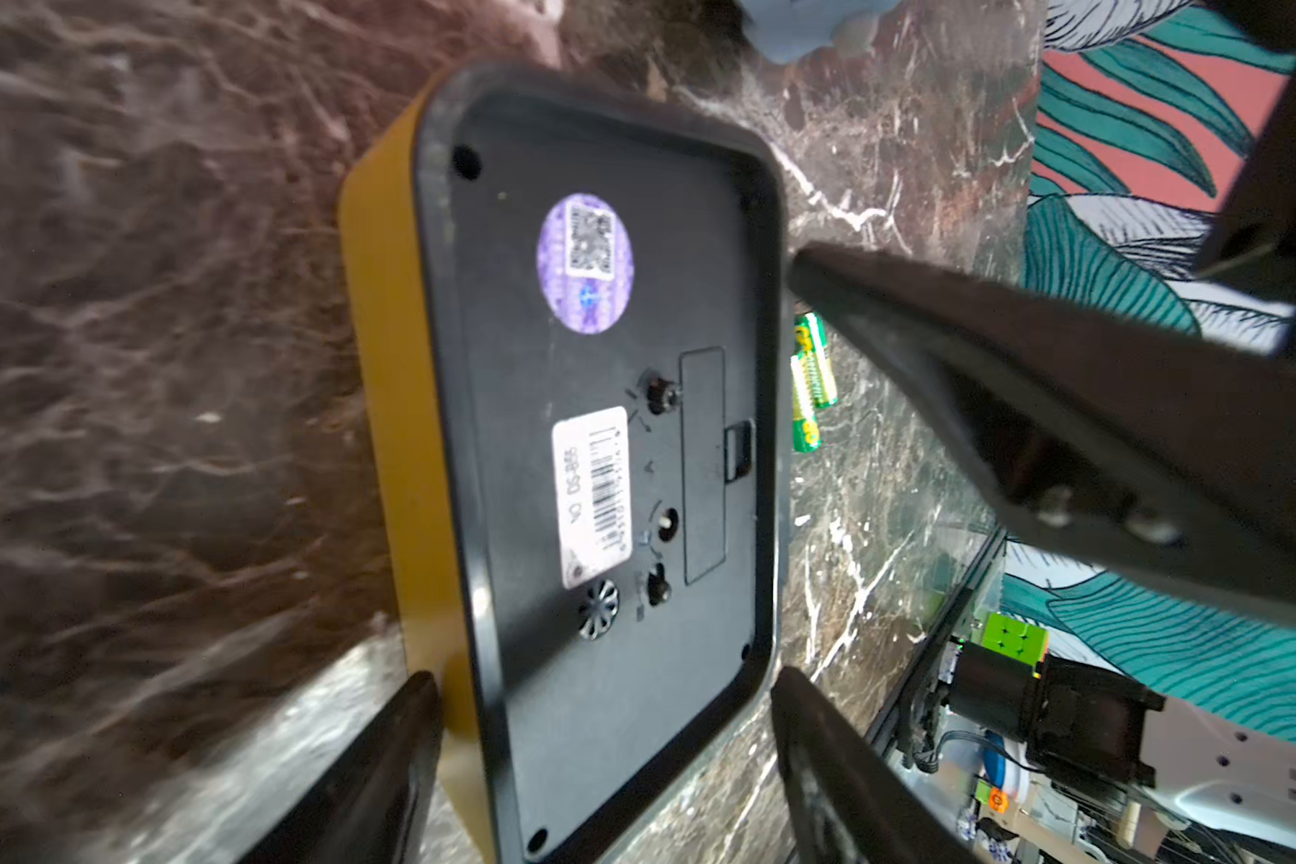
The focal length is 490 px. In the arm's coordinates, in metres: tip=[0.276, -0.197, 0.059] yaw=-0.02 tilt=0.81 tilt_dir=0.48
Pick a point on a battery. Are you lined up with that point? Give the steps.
Battery: pixel (805, 419)
Going straight down, the gripper lands at: (582, 679)
Gap right in the image ≈ 0.146 m
Gap up in the image ≈ 0.038 m
Image right, in the arm's axes = (cos(yaw), sin(yaw)) = (cos(-0.02), sin(-0.02)) = (1.000, -0.020)
Image up, in the arm's axes = (-sin(yaw), cos(yaw)) = (0.020, 1.000)
Move = gap right * image right + gap up * image up = 0.146 * (1.000, -0.020) + 0.038 * (0.020, 1.000) = (0.147, 0.035) m
Goal = tip + move = (0.276, -0.197) + (0.147, 0.035) = (0.423, -0.162) m
Length of the move = sqrt(0.147^2 + 0.035^2) = 0.151 m
Lined up (within 0.02 m)? 0.151 >= 0.02, so no
